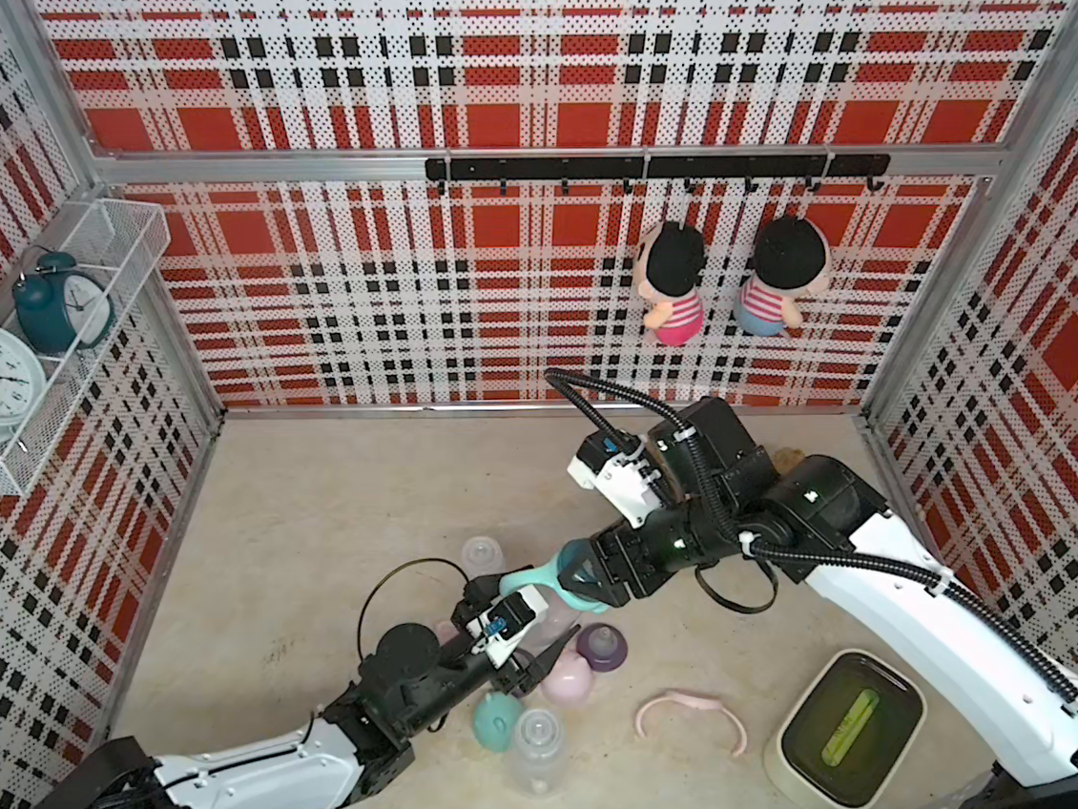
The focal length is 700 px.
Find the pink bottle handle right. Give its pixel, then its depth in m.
(692, 700), 0.849 m
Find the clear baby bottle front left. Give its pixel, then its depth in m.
(538, 731), 0.746 m
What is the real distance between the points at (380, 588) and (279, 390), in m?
0.783
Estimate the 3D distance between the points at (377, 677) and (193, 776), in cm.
16.1
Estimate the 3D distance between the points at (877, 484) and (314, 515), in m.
0.918
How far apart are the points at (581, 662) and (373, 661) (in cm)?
35.9
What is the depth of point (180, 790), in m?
0.470
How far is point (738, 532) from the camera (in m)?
0.505
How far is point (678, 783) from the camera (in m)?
0.849
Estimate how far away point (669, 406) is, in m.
0.529
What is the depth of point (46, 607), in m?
0.843
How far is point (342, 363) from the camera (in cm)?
121.7
